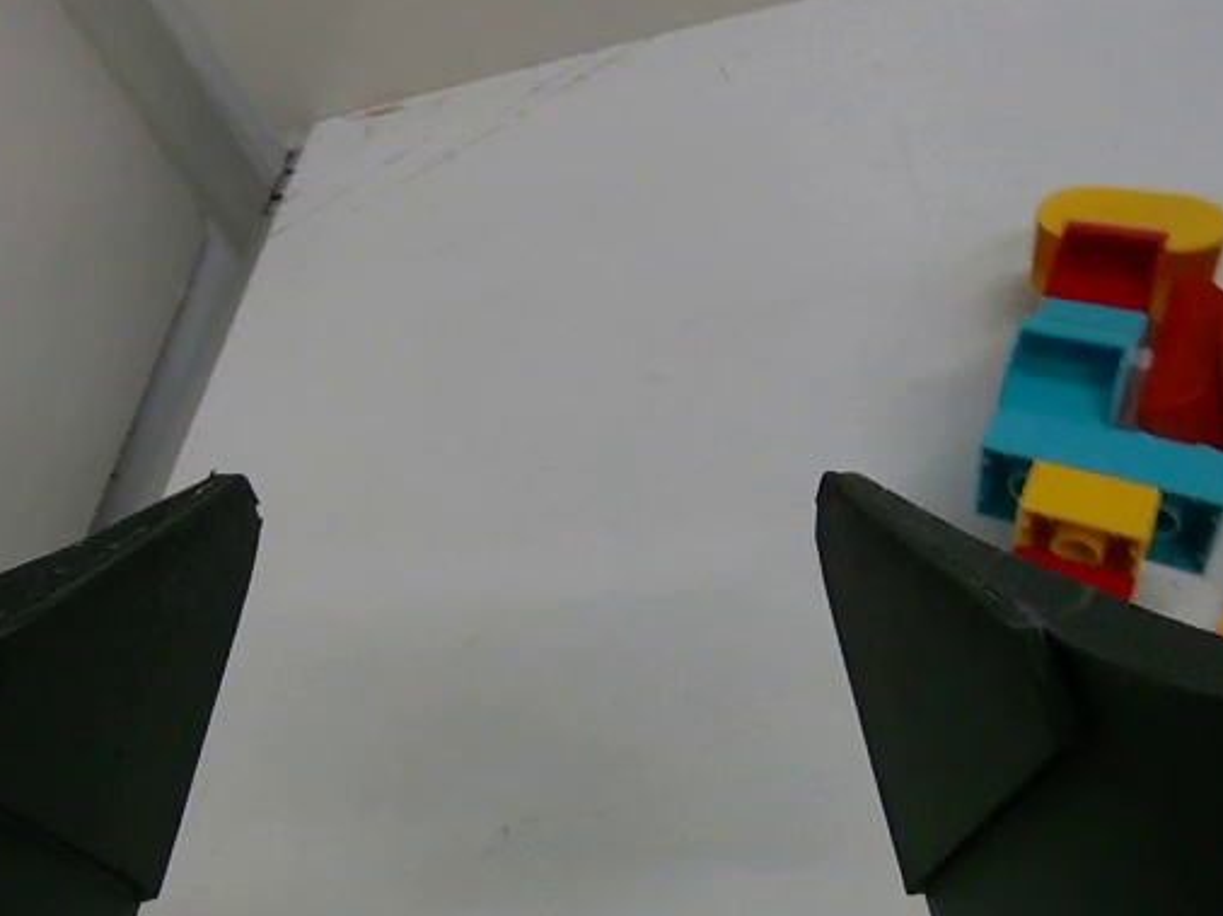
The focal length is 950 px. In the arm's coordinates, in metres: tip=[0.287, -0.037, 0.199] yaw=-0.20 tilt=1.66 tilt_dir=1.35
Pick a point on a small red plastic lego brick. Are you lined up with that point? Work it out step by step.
Small red plastic lego brick: pixel (1103, 262)
Where the gripper would land if lowered straight down: (738, 868)
Offset right in the picture ≈ 0.155 m
Offset up in the picture ≈ 0.160 m
Picture right, in the arm's axes = (cos(yaw), sin(yaw)) = (cos(-0.20), sin(-0.20)) = (0.980, -0.199)
Picture up, in the arm's axes = (-sin(yaw), cos(yaw)) = (0.199, 0.980)
Move = offset right · picture right + offset up · picture up = 0.155 · (0.980, -0.199) + 0.160 · (0.199, 0.980) = (0.184, 0.126) m
New position = tip + move = (0.287, -0.037) + (0.184, 0.126) = (0.471, 0.089) m
Length of the move = √(0.184² + 0.126²) = 0.223 m
Lined up (within 0.02 m)? 0.223 ≥ 0.02, so no
